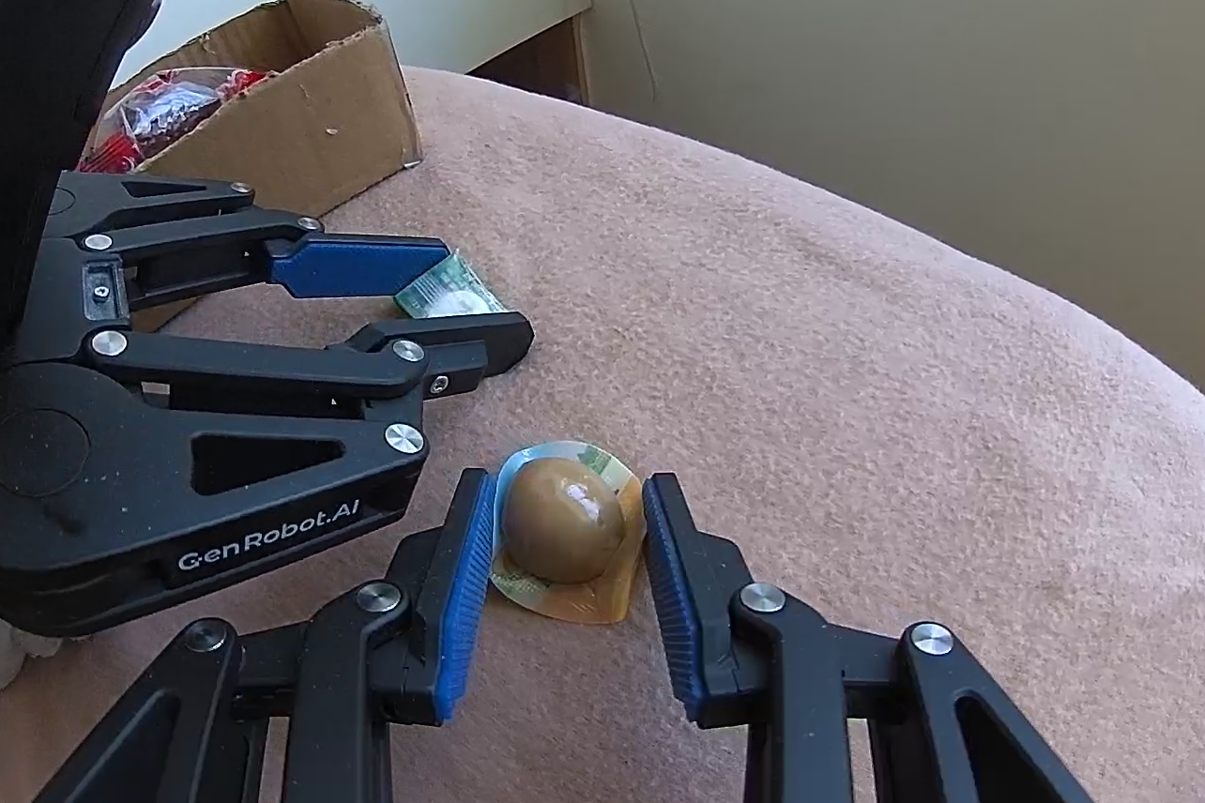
Cropping away the half of the image without the part of the box @ (326, 128), which half would be kept, left or right?
left
If the box @ (326, 128) were dragged vertically to the bottom of the photo, would the bottom-left quarter contain it?
yes
